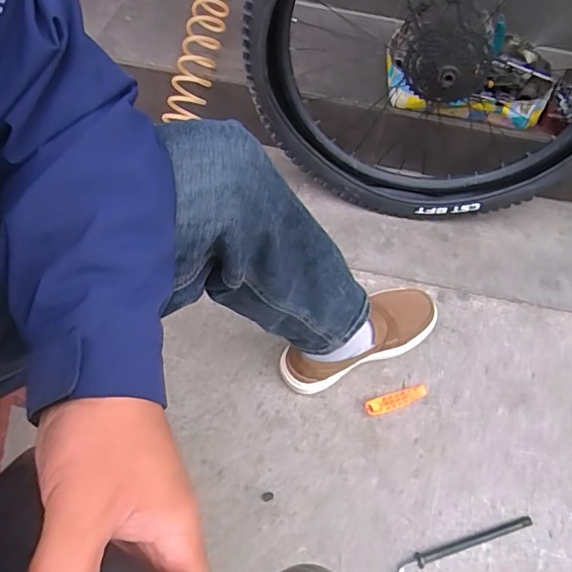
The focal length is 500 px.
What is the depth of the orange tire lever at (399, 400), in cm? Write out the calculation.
Edges: (364, 410), (427, 392)
True size ≈ 10.4 cm
Size in pixels = √((427 - 364)² + (410 - 392)²) = 66 px
Distance = focal length · true size / size in pixels = 500 · 10.4 / 66 = 78.8 cm
